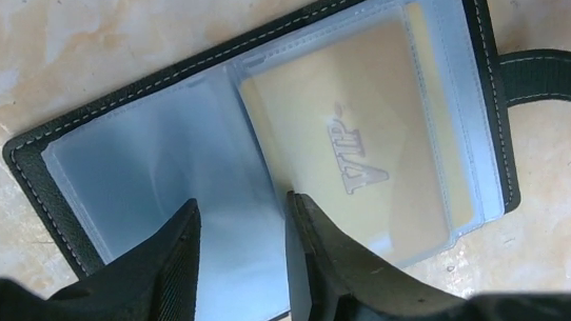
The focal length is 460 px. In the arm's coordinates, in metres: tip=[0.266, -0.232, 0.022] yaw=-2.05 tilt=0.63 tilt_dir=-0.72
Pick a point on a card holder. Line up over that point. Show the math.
Card holder: at (341, 106)
Spot straight below the gripper: (246, 201)
Offset right in the image ~ 0.030 m
Offset up in the image ~ 0.031 m
Image right, in the arm's axes = (cos(yaw), sin(yaw)) = (cos(-2.05), sin(-2.05)) = (-0.461, -0.887)
Image up, in the arm's axes = (-sin(yaw), cos(yaw)) = (0.887, -0.461)
Move = offset right * image right + offset up * image up = 0.030 * (-0.461, -0.887) + 0.031 * (0.887, -0.461) = (0.014, -0.041) m
Target = tip + move = (0.266, -0.232) + (0.014, -0.041) = (0.280, -0.273) m
Length of the move = sqrt(0.014**2 + (-0.041)**2) = 0.043 m
Lined up already (within 0.02 m)? 0.043 >= 0.02, so no
